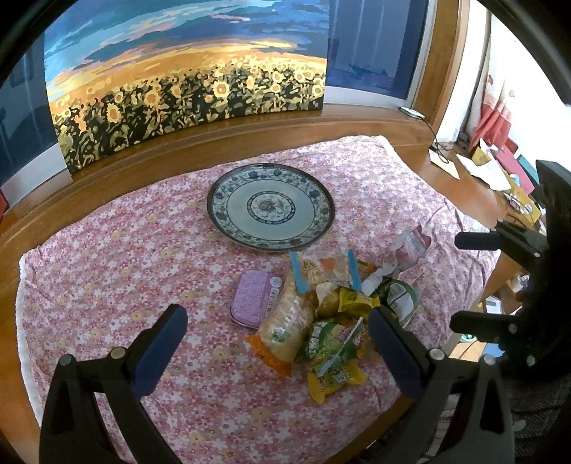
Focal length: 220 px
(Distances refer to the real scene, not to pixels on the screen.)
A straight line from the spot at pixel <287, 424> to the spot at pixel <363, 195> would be 34.6 cm long.
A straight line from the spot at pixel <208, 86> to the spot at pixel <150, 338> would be 34.6 cm long.
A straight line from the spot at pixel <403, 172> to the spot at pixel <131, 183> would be 53.3 cm long.
